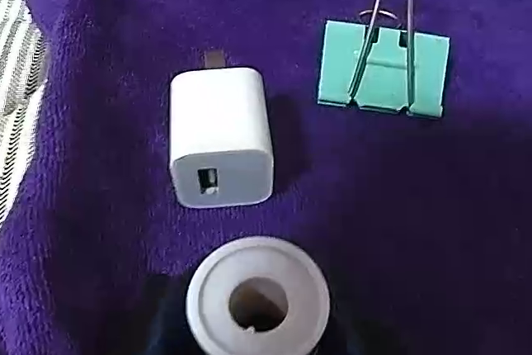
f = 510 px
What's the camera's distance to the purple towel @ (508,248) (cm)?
Roughly 13.4 centimetres from the viewpoint.

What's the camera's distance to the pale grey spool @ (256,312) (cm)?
Roughly 10.7 centimetres from the viewpoint.

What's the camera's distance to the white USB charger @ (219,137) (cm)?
Roughly 12.5 centimetres from the viewpoint.

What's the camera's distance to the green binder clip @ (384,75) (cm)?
Roughly 15.7 centimetres from the viewpoint.

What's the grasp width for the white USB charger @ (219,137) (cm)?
My estimate is 2.6 centimetres.

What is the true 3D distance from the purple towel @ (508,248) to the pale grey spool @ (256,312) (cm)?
approx 7.9 centimetres

